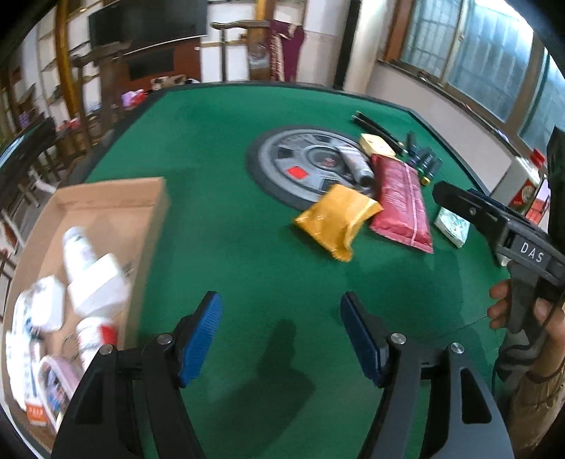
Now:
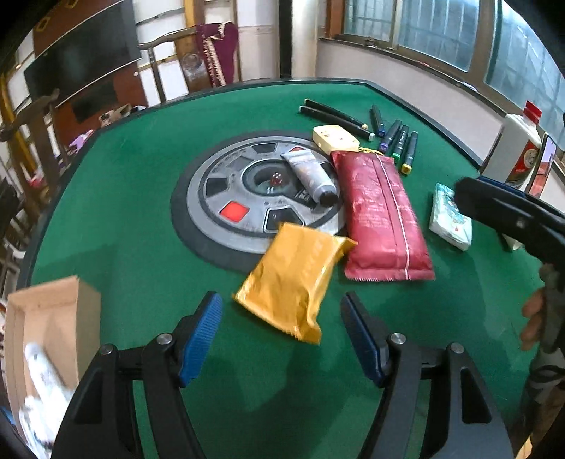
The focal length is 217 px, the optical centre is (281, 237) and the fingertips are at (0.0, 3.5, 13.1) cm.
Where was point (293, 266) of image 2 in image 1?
[341, 206]
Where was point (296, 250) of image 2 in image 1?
[344, 198]
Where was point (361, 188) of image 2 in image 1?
[390, 180]
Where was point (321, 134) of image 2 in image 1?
[367, 140]
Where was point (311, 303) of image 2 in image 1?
[348, 234]
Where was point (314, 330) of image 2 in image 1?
[348, 251]
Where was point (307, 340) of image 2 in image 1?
[341, 257]
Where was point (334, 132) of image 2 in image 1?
[377, 141]
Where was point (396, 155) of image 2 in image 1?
[420, 169]
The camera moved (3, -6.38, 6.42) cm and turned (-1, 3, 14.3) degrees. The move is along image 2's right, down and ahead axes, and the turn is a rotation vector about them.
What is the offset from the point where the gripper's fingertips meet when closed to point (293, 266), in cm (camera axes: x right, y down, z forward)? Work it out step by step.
Same point in image 1: (341, 206)
Lens distortion: small
Corrected for the turn = (341, 206) rotated by (1, -3, -14.3) degrees = (319, 190)
Parallax in y = 190 − 266 = -76 px
Pixels from centre = 190 − 237 = -47 px
Depth = (focal length × move down − pixels from centre × move ahead) ÷ parallax = (217 × (-6.38) − (-47) × 6.42) ÷ (-76) = (-1384.46 − (-301.74)) ÷ (-76) = -1082.72 ÷ (-76) = 14.2 cm
Right of the camera = (x − centre x) × depth ÷ focal length = (293 − 281) × 14.2 ÷ 217 = 0.8 cm
Down from the camera = (y − centre y) × depth ÷ focal length = (266 − 237) × 14.2 ÷ 217 = 1.9 cm
From the fingertips = (right, down, depth) − fingertips = (0.8, 1.9, 14.2) − (0.0, 3.5, 13.1) = (0.8, -1.6, 1.1) cm
Would closing now pinch that exact spot? no
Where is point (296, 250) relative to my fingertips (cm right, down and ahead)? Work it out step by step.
Same point in image 1: (344, 198)
Lens distortion: small
Corrected for the turn = (344, 198) rotated by (1, -3, -14.3) degrees = (320, 182)
Parallax in y = 182 − 250 = -68 px
Pixels from centre = 182 − 237 = -55 px
Depth = (focal length × move down − pixels from centre × move ahead) ÷ parallax = (217 × (-6.38) − (-55) × 6.42) ÷ (-68) = (-1384.46 − (-353.1)) ÷ (-68) = -1031.36 ÷ (-68) = 15.2 cm
Right of the camera = (x − centre x) × depth ÷ focal length = (296 − 281) × 15.2 ÷ 217 = 1.1 cm
Down from the camera = (y − centre y) × depth ÷ focal length = (250 − 237) × 15.2 ÷ 217 = 0.9 cm
From the fingertips = (right, down, depth) − fingertips = (1.1, 0.9, 15.2) − (0.0, 3.5, 13.1) = (1.1, -2.6, 2.1) cm
Would closing now pinch that exact spot? no
